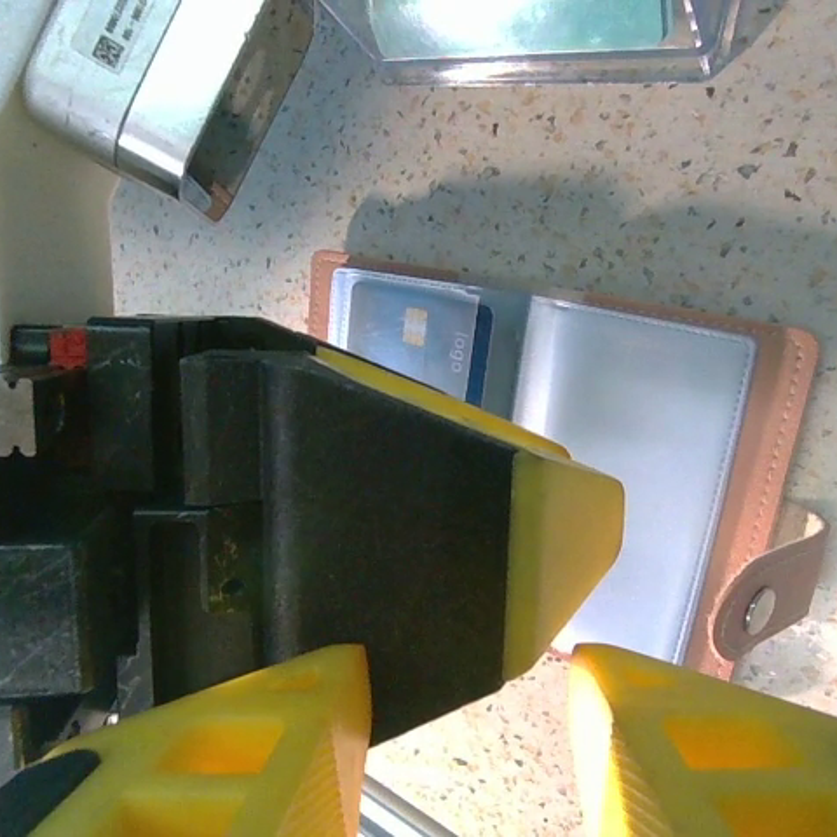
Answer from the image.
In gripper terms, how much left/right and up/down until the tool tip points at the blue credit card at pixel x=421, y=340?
Left 1.3cm / up 0.4cm
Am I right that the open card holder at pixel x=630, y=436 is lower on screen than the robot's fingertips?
No
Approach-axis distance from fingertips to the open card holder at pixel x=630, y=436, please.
8.9cm
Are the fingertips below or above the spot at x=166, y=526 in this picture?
Below
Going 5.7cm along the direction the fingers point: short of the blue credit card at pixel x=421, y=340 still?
Yes
